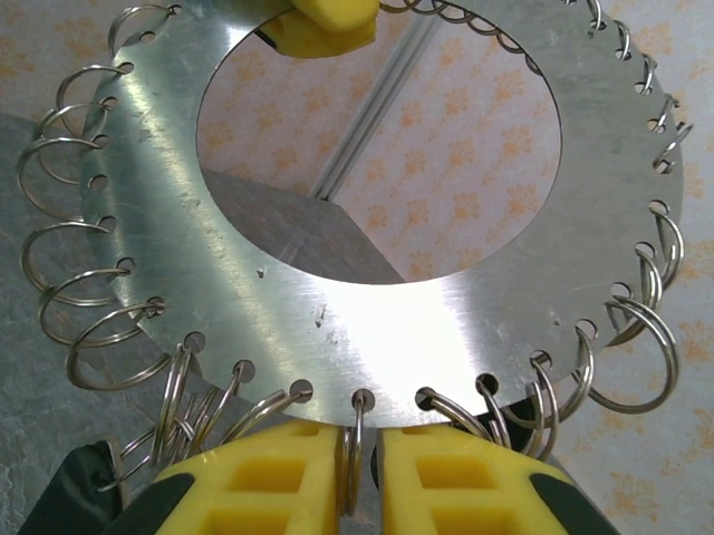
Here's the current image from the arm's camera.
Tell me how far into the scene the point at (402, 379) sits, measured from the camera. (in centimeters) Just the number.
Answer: 8.1
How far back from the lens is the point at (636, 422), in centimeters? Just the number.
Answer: 51.5
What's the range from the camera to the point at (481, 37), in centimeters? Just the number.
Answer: 72.5
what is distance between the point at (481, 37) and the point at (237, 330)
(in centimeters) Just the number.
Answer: 78.5
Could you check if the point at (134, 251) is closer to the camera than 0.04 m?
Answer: no
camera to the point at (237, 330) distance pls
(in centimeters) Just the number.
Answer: 8.4
